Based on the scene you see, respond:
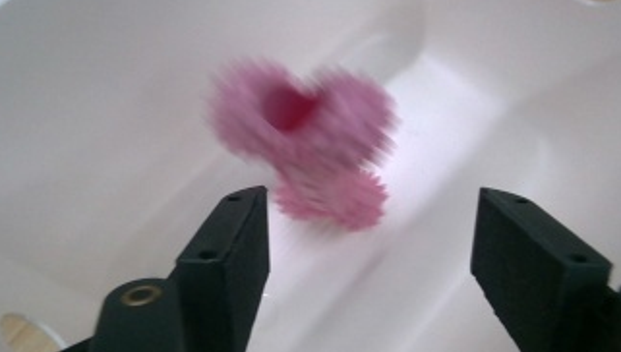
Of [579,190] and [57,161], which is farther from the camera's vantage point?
[579,190]

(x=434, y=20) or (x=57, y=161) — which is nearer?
(x=57, y=161)

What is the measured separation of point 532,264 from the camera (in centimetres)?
7.5

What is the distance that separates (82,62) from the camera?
15.8 centimetres

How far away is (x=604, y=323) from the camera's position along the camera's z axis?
0.064m

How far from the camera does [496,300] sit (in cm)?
9.0

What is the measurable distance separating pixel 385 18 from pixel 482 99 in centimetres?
8.1

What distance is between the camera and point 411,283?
229 mm

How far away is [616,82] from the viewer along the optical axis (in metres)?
0.193

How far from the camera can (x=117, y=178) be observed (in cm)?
20.4

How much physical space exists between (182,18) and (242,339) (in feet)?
0.472

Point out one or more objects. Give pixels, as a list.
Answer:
- ridged pink toy (308,146)

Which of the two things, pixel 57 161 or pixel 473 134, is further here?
pixel 473 134

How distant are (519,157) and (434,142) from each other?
0.051 meters

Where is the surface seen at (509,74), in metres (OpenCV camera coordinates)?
(0.118, -0.060, 0.245)

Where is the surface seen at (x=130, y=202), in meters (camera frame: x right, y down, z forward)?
(-0.093, 0.014, 0.221)

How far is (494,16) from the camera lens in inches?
8.92
